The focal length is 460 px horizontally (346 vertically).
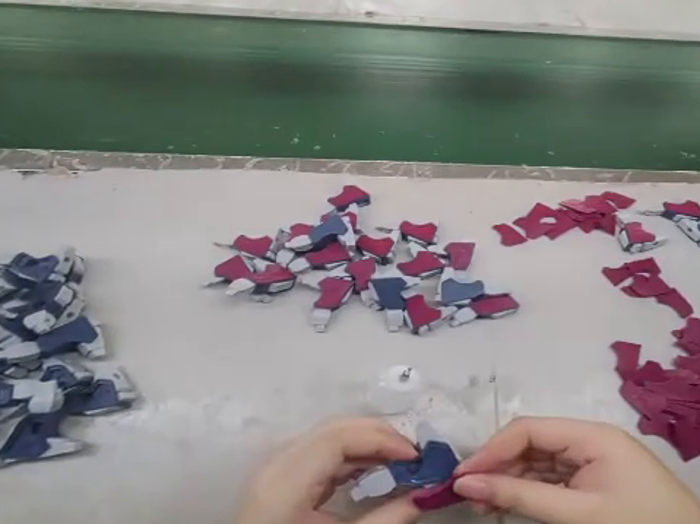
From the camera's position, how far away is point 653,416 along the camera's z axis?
0.316m

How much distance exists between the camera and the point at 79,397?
13.94 inches

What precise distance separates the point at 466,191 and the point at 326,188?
143 millimetres

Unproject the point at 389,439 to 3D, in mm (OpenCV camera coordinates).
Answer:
(22, 121, 241)

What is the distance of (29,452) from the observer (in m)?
0.336

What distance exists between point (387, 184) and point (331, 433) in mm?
322

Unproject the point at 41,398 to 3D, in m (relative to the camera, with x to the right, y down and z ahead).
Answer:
(-0.200, 0.119, 0.343)

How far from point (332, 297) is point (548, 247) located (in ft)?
0.697

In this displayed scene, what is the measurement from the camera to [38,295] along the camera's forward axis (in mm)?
393

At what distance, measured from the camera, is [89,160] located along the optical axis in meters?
0.515

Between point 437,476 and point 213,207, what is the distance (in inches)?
13.92

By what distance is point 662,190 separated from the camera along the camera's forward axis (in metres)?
0.446

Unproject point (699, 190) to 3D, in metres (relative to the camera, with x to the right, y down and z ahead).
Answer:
(0.383, -0.105, 0.446)

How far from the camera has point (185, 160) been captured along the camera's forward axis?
506 millimetres

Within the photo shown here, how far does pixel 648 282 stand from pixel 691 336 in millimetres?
69

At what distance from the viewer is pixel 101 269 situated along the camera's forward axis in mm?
428

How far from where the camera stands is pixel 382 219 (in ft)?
1.437
